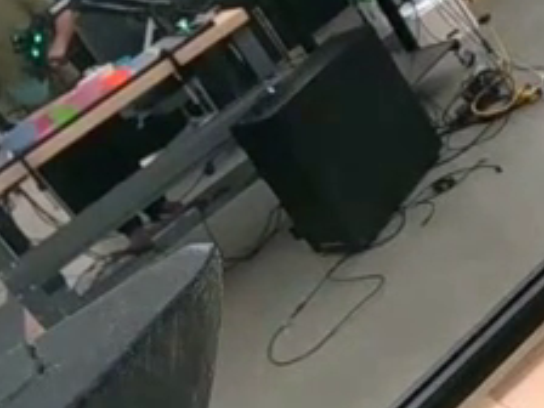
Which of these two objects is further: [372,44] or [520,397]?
[372,44]

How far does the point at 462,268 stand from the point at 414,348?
28.9 centimetres

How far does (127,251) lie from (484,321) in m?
2.61

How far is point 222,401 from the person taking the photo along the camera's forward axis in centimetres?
232.3

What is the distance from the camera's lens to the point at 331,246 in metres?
2.66

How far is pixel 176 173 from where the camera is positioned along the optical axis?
2.74 metres

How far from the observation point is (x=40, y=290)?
2.72 m

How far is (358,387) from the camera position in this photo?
198.8 centimetres

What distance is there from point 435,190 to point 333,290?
1.604ft

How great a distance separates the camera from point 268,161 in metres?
2.54

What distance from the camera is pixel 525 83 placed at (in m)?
2.83

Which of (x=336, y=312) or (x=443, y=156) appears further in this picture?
(x=443, y=156)

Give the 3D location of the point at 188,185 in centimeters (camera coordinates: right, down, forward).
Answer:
(-31.7, -7.6, 311.7)

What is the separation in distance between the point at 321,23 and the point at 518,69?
2.775 feet

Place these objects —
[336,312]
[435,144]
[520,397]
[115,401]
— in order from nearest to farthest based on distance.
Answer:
[115,401] → [520,397] → [336,312] → [435,144]

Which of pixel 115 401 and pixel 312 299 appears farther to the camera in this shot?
pixel 312 299

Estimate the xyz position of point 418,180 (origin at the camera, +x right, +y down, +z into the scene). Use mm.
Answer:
(511, -82, 2686)

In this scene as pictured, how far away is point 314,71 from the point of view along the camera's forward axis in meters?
2.48

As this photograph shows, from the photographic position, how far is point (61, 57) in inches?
120.55

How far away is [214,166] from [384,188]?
0.78m

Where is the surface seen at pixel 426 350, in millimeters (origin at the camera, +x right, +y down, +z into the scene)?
(381, 357, 1931)

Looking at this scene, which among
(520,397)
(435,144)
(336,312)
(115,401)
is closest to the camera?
(115,401)

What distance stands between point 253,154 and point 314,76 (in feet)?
1.06
